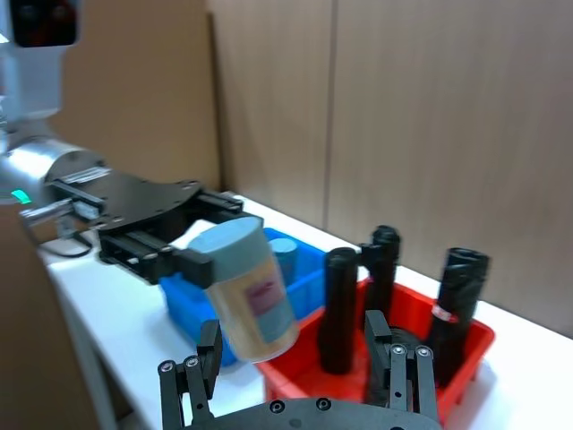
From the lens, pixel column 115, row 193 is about twenty-four centimetres away.
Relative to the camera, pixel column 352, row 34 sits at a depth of sixty-two centimetres.
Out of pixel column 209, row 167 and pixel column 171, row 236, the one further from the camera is pixel column 209, row 167.
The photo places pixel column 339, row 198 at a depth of seventy-five centimetres.
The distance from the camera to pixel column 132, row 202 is twenty-three centimetres.
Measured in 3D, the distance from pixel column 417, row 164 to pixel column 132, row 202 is fifty centimetres.
